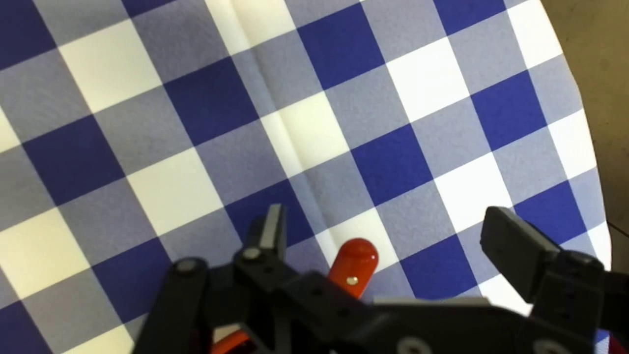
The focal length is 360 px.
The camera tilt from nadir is 8 deg.
